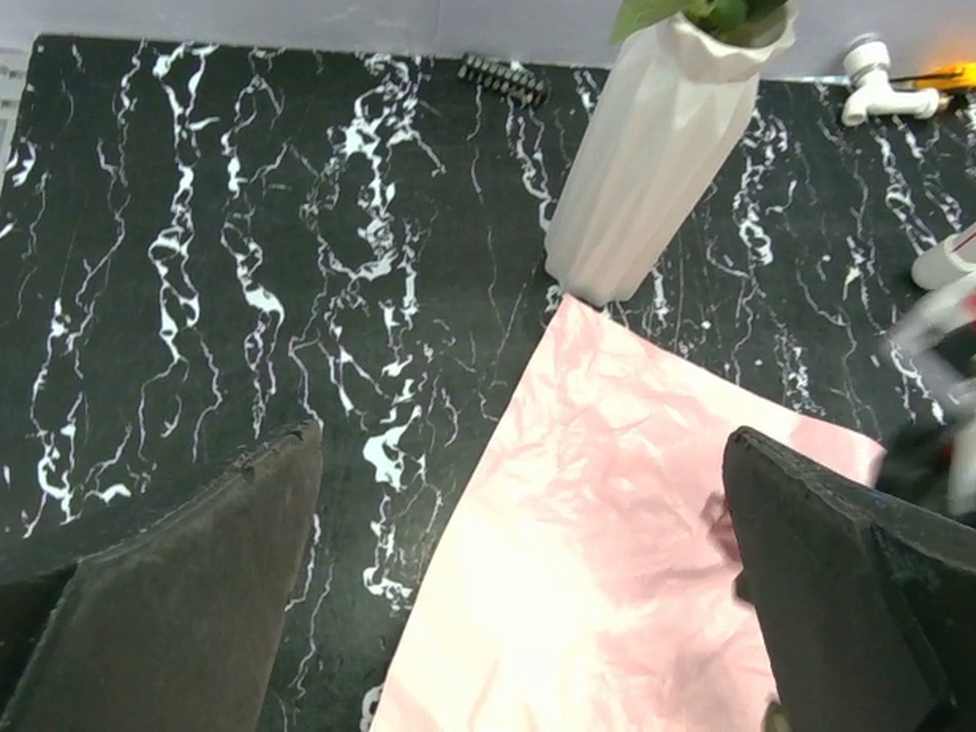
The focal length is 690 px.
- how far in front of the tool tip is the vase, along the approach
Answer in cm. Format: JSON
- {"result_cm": 22.9}
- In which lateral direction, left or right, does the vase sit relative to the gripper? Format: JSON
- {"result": "right"}
